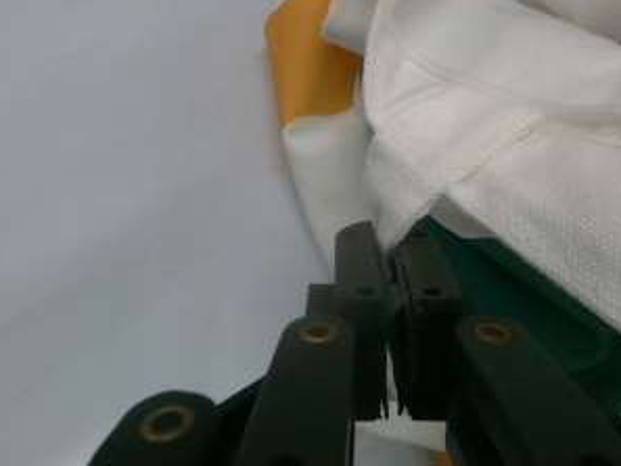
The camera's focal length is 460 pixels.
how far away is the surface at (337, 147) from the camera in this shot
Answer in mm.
Somewhere near 189 mm.
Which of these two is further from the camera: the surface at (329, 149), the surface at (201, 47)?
The surface at (201, 47) is further away.
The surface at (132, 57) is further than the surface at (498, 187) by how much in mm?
The gap is 134 mm.
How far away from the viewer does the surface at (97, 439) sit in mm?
160 mm or so.
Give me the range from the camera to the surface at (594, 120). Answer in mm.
It's roughly 84 mm from the lens.
